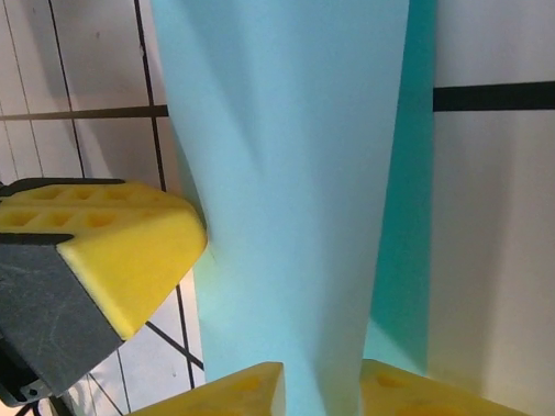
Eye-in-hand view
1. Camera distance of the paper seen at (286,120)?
I'd estimate 10.0 centimeters.
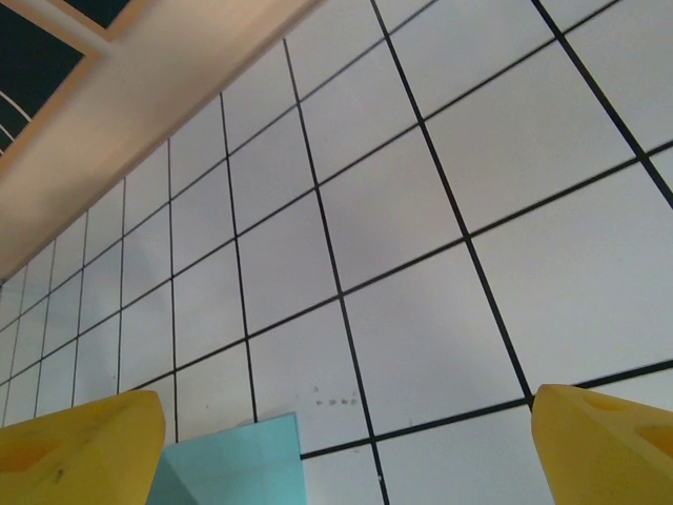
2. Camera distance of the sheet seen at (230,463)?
I'd estimate 32.6 centimeters.
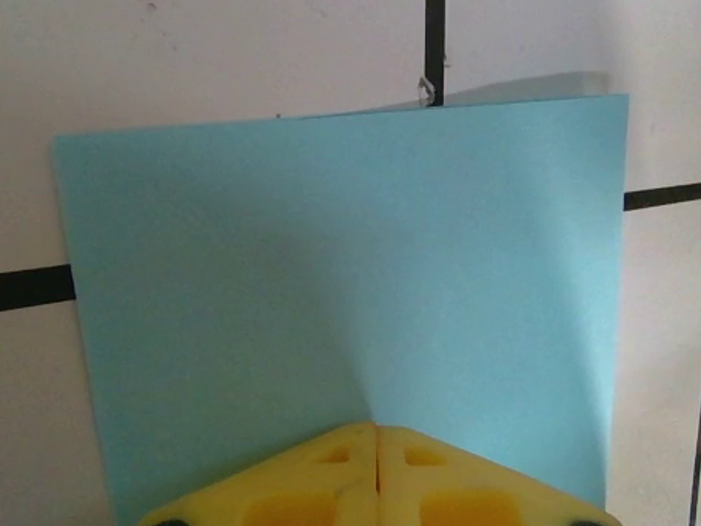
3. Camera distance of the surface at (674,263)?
I'd estimate 14.1 centimeters.
